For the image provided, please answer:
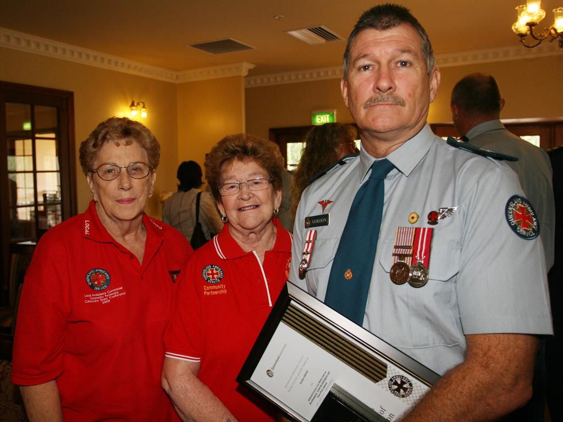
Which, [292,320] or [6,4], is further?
[6,4]

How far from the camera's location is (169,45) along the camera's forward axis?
670cm

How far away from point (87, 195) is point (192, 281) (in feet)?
20.1

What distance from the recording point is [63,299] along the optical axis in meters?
1.50

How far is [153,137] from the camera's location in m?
1.79

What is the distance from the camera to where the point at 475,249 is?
3.21 feet

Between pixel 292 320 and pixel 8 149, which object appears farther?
pixel 8 149

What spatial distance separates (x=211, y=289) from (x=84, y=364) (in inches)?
20.6

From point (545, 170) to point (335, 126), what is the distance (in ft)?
4.05

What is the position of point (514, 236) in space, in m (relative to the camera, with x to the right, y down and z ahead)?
(0.50, 0.05, 0.94)

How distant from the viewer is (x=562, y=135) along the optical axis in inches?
278

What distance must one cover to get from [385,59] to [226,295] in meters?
0.96

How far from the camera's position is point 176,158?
8758 mm

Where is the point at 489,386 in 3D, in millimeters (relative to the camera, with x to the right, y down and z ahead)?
(441, 373, 930)

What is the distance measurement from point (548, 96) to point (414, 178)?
6.96m

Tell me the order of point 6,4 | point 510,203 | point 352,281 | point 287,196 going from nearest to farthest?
point 510,203 < point 352,281 < point 287,196 < point 6,4

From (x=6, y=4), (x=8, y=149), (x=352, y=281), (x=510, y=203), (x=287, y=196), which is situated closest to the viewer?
(x=510, y=203)

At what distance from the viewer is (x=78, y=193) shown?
22.5 ft

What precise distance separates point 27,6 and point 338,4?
11.5ft

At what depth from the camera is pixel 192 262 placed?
164 cm

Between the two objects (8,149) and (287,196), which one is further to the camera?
(8,149)

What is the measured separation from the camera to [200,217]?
4.01m

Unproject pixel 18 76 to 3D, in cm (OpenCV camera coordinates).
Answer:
(-361, -185, 600)
